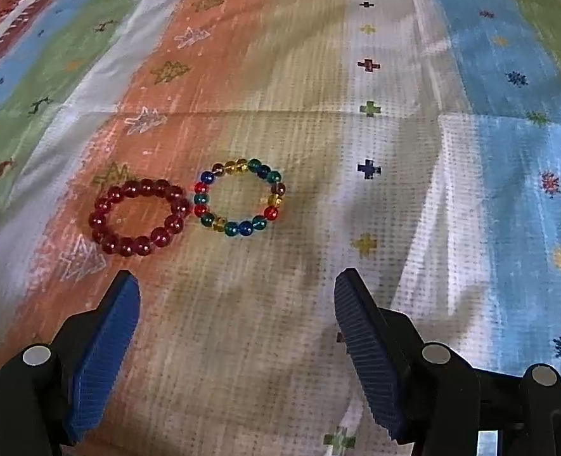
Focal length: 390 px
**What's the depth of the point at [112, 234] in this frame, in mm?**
260 mm

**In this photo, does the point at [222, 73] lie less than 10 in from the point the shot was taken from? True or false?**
false

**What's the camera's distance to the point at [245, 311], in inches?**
8.8 in

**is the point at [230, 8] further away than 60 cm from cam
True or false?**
false

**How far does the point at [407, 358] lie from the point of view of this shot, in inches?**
3.3 in

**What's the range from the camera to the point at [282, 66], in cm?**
32.9 cm

